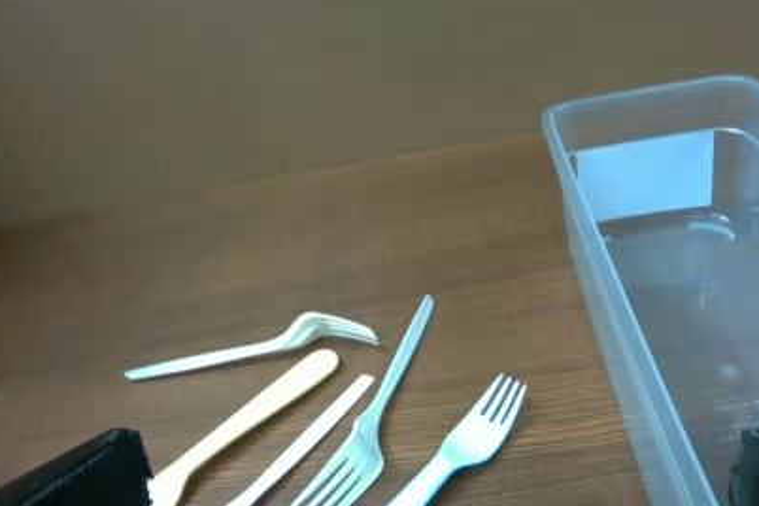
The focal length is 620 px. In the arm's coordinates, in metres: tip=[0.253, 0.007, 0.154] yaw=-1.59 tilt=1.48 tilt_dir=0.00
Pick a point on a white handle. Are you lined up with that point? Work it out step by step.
White handle: at (310, 372)
Where the gripper would land if it went straight down: below the image
Error right in the image ≈ -0.109 m
Error up in the image ≈ 0.207 m
Image right, in the arm's axes = (cos(yaw), sin(yaw)) = (cos(-1.59), sin(-1.59)) = (-0.019, -1.000)
Image up, in the arm's axes = (-sin(yaw), cos(yaw)) = (1.000, -0.019)
Move = error right × image right + error up × image up = -0.109 × (-0.019, -1.000) + 0.207 × (1.000, -0.019) = (0.209, 0.105) m
Target = tip + move = (0.253, 0.007) + (0.209, 0.105) = (0.462, 0.112) m
Length of the move = √(0.209² + 0.105²) = 0.234 m
Lined up (within 0.02 m)? 0.234 ≥ 0.02, so no
